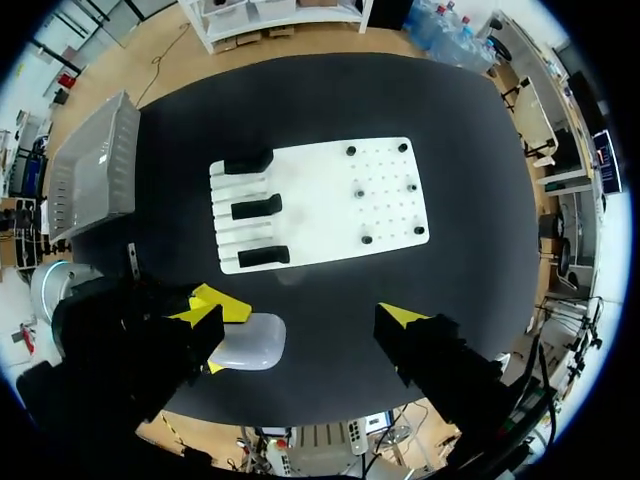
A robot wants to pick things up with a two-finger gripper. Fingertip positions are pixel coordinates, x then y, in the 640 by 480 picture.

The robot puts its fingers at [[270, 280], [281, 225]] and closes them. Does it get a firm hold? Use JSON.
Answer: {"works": true}

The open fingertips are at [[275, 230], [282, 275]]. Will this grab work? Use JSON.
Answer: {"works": true}

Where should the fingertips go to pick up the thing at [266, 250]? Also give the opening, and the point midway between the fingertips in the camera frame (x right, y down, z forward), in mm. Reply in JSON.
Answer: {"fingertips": [[264, 238], [269, 270]], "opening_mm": 42, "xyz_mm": [-51, 27, 264]}

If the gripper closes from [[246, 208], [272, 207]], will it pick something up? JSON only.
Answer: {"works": false, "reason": "too_narrow"}

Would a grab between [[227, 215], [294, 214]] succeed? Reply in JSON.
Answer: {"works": true}

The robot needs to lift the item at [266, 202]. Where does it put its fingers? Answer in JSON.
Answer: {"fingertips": [[257, 193], [262, 225]]}

